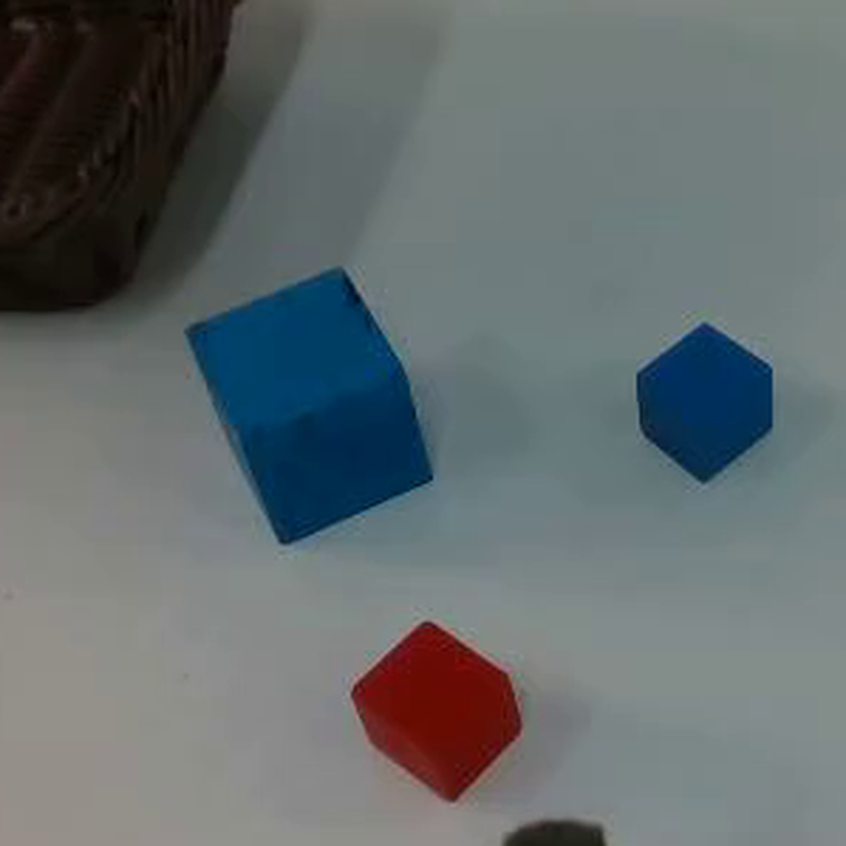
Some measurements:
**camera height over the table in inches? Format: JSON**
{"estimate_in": 15.3}

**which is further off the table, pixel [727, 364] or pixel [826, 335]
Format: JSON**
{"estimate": "pixel [727, 364]"}

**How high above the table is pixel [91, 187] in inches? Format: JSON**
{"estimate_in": 2.5}

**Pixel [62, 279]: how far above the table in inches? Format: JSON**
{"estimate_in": 1.1}

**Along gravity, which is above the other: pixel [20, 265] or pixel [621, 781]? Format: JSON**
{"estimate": "pixel [20, 265]"}

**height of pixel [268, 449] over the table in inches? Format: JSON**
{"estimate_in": 1.6}

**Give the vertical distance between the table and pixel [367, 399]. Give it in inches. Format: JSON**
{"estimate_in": 1.8}

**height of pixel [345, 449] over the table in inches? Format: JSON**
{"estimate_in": 1.1}

